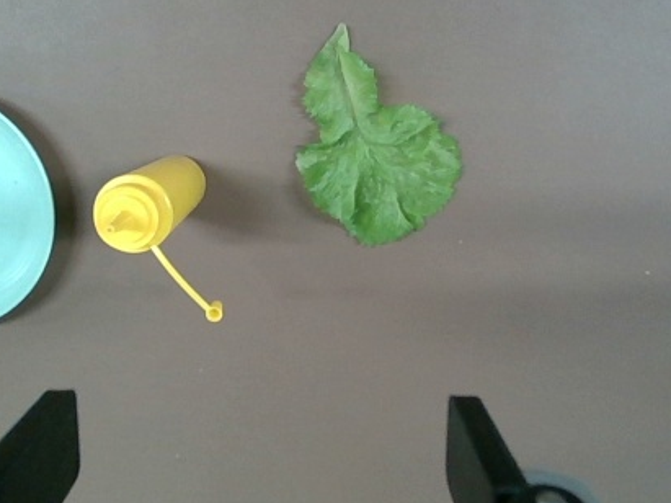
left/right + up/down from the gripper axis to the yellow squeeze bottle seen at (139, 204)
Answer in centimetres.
8.5 centimetres left; 2.1 centimetres up

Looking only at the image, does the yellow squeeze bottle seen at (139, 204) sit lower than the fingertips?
No

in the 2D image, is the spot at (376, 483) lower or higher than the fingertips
Lower

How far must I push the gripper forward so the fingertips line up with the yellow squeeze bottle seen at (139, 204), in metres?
About 0.204 metres

